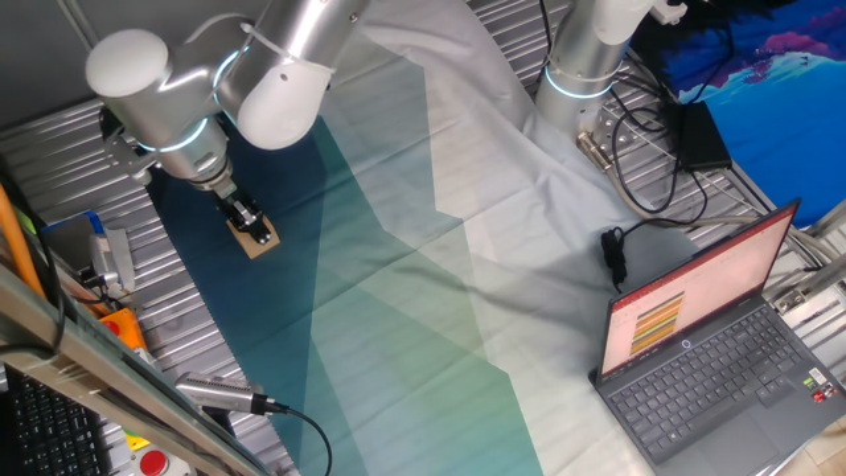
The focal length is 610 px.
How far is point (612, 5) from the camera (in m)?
0.888
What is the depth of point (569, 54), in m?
1.015
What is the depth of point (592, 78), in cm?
104.1
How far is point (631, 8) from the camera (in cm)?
91.0
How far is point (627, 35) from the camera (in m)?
0.978
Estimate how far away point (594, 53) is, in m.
0.990
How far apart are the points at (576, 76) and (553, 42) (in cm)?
7.0
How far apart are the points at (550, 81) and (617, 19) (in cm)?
19.1
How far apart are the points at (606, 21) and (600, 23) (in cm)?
0.8
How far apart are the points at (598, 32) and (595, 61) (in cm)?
6.6
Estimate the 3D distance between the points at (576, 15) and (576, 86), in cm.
13.7
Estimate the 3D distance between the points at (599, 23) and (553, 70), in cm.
15.2
